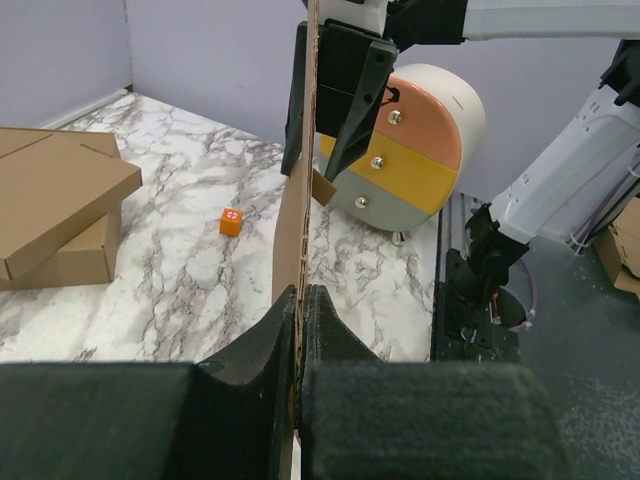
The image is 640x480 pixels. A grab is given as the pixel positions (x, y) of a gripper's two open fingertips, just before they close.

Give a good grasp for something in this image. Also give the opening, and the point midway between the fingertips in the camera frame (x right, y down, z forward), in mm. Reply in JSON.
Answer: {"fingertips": [[214, 223], [247, 229]], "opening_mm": 50, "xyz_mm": [-143, -29, 604]}

